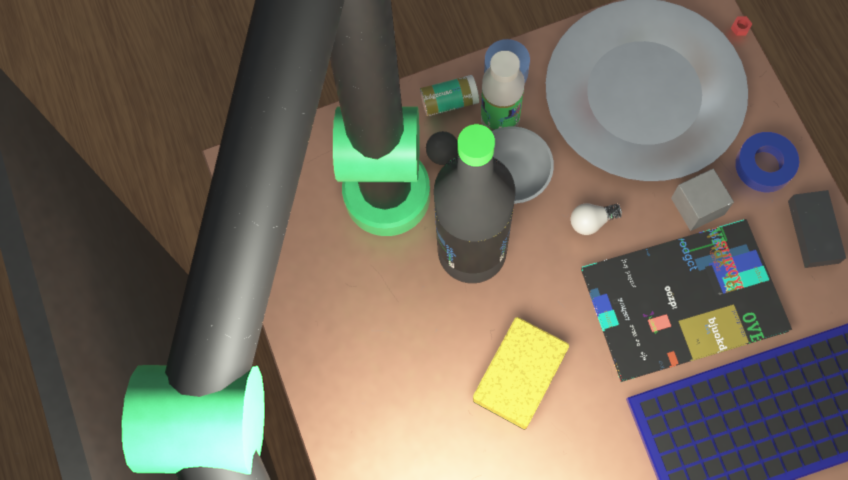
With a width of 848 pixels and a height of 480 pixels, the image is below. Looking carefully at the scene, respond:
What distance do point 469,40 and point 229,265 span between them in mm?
1339

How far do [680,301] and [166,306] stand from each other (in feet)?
2.037

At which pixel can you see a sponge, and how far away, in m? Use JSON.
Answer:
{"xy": [520, 373], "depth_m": 1.061}

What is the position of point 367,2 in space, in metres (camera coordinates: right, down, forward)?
(-0.041, -0.173, 0.755)

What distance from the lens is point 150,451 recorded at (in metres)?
0.680

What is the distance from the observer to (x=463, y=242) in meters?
0.989

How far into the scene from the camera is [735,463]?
1040mm

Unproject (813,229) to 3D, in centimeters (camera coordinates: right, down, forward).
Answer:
(41.8, -1.1, 110.9)

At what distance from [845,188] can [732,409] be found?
0.908 metres

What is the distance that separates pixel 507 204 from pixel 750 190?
35.0cm

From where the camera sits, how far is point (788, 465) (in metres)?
1.038

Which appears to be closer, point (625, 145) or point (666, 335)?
point (666, 335)

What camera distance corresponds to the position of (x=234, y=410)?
0.676 metres

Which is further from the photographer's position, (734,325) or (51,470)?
(51,470)

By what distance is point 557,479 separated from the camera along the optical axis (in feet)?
3.469

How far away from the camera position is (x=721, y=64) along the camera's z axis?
1181mm

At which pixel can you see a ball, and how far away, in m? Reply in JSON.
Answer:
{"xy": [442, 147], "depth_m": 1.135}

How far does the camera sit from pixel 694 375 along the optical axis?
1073mm

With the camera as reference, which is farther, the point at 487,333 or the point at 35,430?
the point at 35,430
